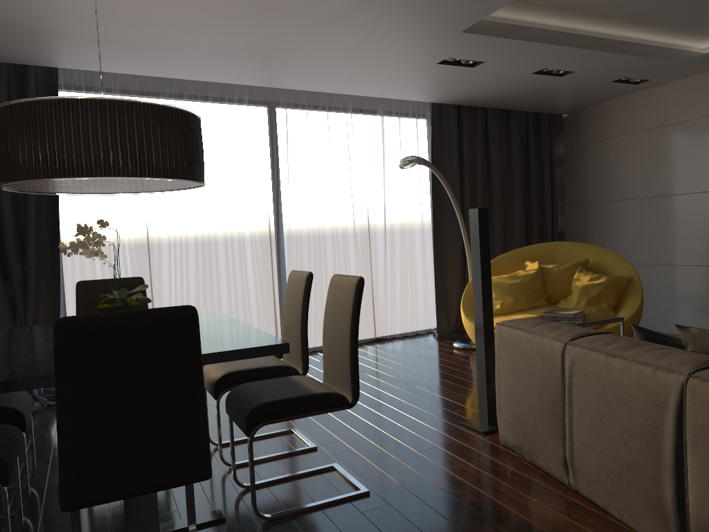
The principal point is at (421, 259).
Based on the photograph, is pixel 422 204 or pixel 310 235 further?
pixel 422 204

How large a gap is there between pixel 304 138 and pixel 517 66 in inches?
87.4

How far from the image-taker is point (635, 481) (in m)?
2.12

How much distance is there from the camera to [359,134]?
6.42 metres

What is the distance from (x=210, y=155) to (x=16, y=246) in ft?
5.67

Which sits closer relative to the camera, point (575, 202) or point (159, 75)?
point (159, 75)

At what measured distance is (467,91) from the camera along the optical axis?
5909 millimetres

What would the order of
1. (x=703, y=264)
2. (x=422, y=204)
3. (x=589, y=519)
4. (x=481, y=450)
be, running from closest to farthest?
(x=589, y=519) < (x=481, y=450) < (x=703, y=264) < (x=422, y=204)

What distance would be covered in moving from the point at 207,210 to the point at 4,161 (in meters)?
3.20

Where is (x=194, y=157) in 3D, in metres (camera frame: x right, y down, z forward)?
(-0.98, -0.44, 2.63)

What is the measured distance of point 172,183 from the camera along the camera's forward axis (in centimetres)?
273

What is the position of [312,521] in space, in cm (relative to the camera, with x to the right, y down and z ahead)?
(-44, 106, 246)

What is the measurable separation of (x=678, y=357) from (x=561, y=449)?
758 mm

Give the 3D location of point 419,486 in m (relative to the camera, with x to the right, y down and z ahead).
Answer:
(-0.01, 1.02, 2.75)

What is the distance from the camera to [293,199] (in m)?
6.02

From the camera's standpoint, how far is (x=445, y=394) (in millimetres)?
4303

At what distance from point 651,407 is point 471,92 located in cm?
449

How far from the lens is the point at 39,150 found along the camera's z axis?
2282 millimetres

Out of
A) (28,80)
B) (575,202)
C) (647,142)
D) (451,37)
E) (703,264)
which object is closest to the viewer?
(451,37)

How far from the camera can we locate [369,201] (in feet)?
21.3

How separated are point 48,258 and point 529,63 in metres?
4.15

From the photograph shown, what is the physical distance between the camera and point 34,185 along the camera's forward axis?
2532 millimetres
